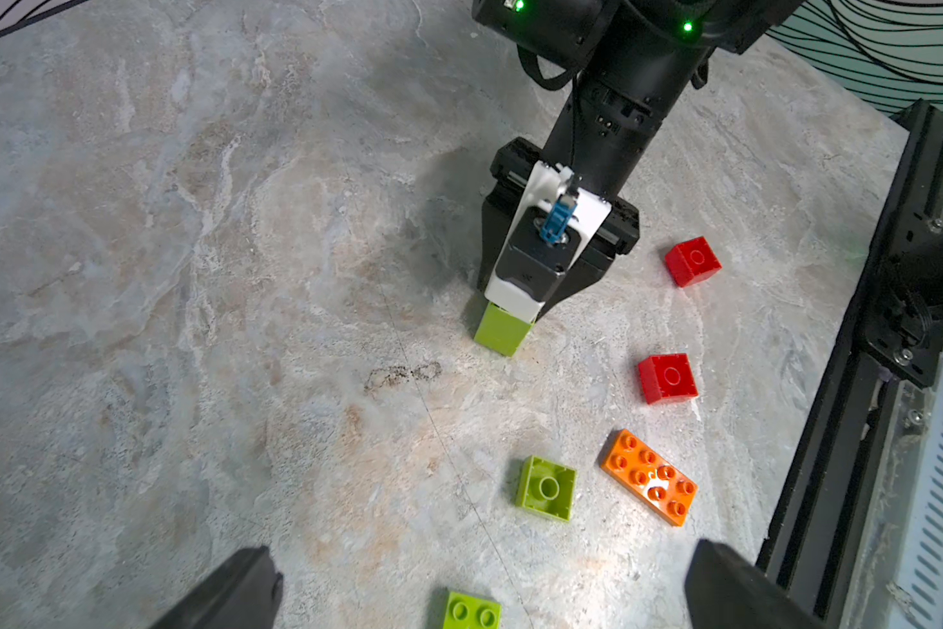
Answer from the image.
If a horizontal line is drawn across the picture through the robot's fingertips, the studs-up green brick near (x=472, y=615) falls below it.
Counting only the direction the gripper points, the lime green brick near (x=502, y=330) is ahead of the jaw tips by 20.6 centimetres.
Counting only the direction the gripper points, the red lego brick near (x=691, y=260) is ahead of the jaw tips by 29.2 centimetres.
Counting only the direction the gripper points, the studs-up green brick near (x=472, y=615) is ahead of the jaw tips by 9.2 centimetres.
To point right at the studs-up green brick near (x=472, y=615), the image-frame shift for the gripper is down.
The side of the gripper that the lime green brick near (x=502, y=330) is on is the right.
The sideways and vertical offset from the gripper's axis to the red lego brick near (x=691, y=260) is 18.3 centimetres right and 4.0 centimetres down.
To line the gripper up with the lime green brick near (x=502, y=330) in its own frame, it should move 1.6 centimetres right and 5.8 centimetres down.
